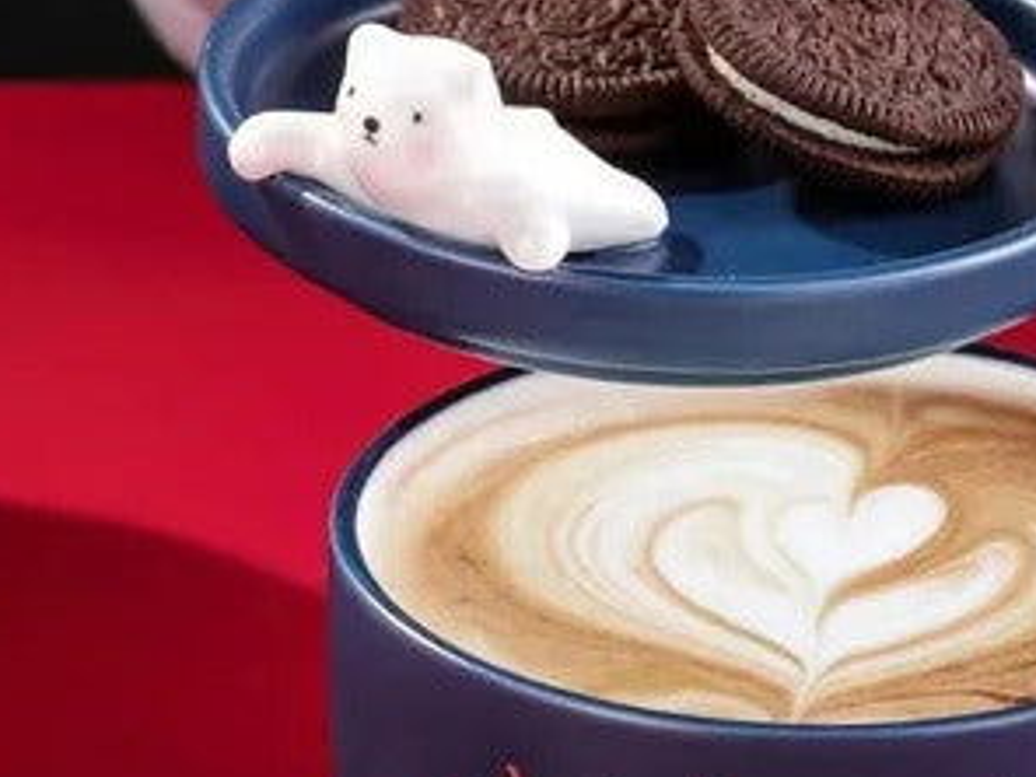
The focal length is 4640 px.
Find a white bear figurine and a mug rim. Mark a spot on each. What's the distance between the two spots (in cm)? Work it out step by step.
White bear figurine: pixel (453, 155), depth ≈ 54.7 cm
Mug rim: pixel (785, 726), depth ≈ 53.7 cm
Offset in the image plane ≈ 7.7 cm
Depth offset = 54.7 − 53.7 = 1.0 cm
Total distance = √(offset in the image plane² + depth offset²) = √(7.7² + 1.0²) = 7.8 cm
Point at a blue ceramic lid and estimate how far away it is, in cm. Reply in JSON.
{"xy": [722, 208], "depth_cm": 58.7}
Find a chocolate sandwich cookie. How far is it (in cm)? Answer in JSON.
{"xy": [848, 61], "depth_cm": 59.1}
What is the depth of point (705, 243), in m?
0.574
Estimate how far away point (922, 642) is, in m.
0.593
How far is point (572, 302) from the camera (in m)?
0.542
